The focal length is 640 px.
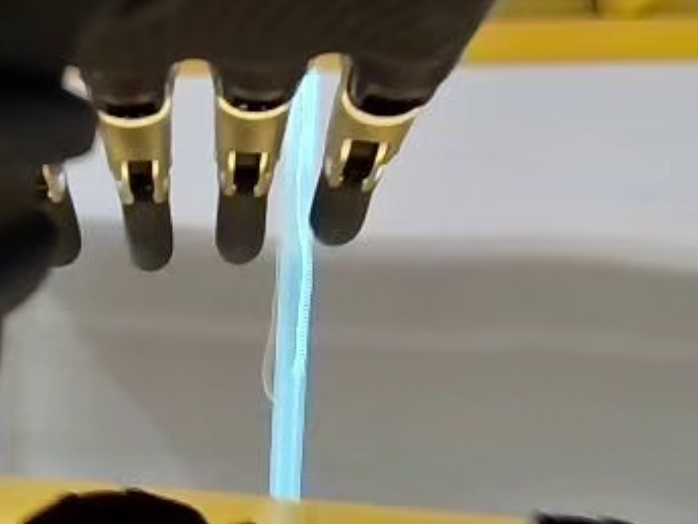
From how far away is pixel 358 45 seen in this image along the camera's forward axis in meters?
0.090

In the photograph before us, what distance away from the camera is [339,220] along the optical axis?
0.174m

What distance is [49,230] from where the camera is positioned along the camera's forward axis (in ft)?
0.212

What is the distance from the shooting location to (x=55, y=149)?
6.2 cm

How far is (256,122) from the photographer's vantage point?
148 millimetres

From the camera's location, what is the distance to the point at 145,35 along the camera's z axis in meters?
0.076

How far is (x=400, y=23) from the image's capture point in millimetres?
87

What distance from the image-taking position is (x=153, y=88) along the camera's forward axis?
4.94 inches
